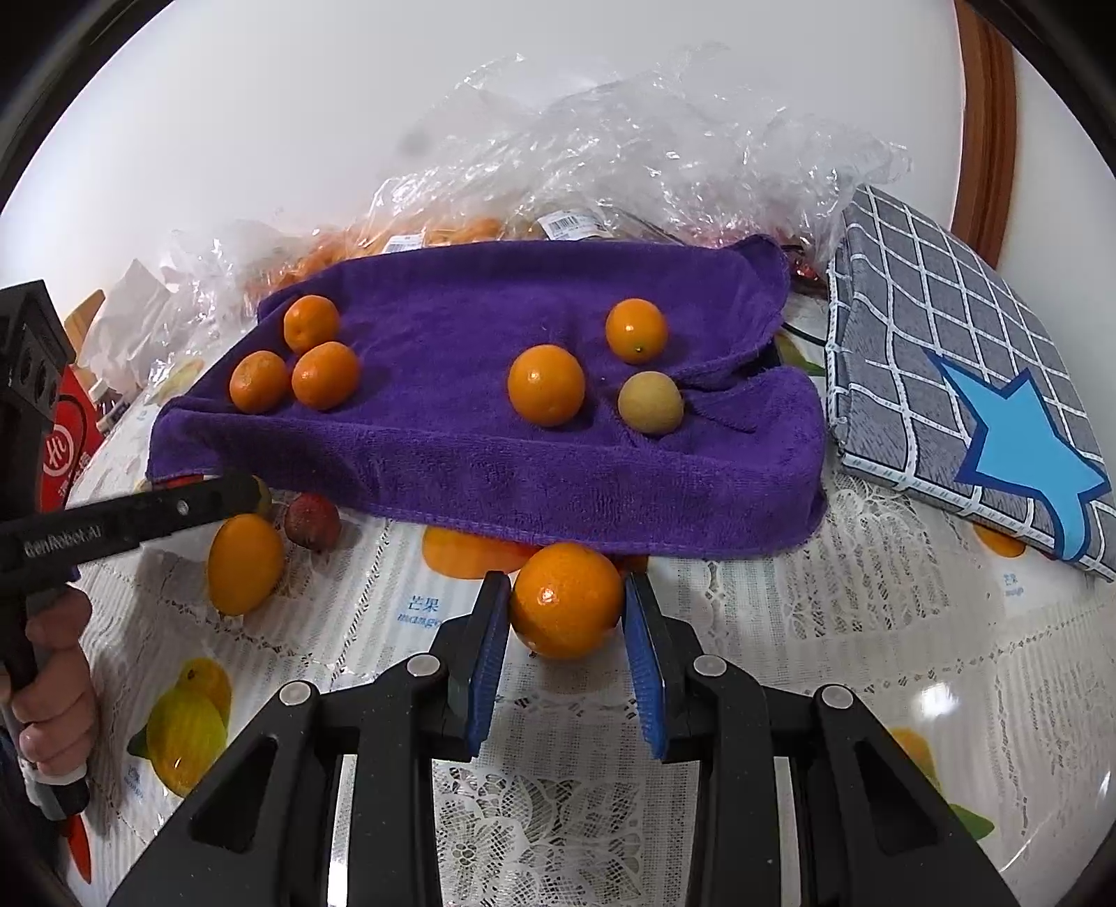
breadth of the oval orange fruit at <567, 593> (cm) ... 2.8
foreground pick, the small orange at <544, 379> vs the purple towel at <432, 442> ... purple towel
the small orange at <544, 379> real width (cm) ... 3.2
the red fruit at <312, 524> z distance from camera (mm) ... 143
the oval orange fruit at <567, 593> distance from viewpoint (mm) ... 103
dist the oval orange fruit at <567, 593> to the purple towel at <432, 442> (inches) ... 2.7
